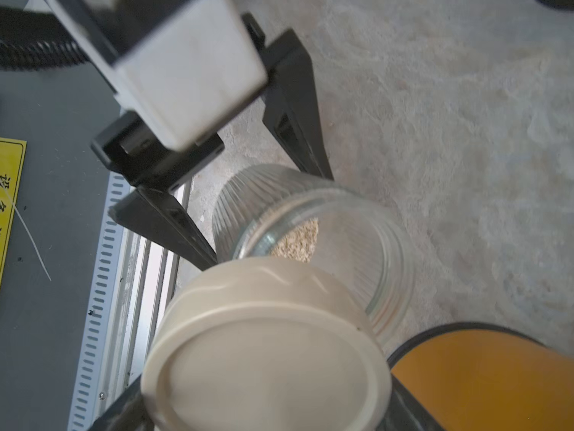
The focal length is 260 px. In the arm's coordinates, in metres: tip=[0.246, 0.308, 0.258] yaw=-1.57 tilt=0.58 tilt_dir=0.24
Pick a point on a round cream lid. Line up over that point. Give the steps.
Round cream lid: at (265, 372)
Going straight down, the gripper lands at: (266, 379)
Gap right in the picture: about 0.001 m
Gap up in the picture: about 0.007 m
Picture right, in the arm's axes = (cos(yaw), sin(yaw)) = (cos(-1.57), sin(-1.57)) = (0.001, -1.000)
Picture up, in the arm's axes = (-sin(yaw), cos(yaw)) = (1.000, 0.001)
Move = gap right * picture right + gap up * picture up = 0.001 * (0.001, -1.000) + 0.007 * (1.000, 0.001) = (0.007, -0.001) m
New position = tip + move = (0.246, 0.308) + (0.007, -0.001) = (0.253, 0.307) m
Distance to move = sqrt(0.007^2 + (-0.001)^2) = 0.007 m
Lined up before moving (within 0.02 m)? 0.007 < 0.02, so yes
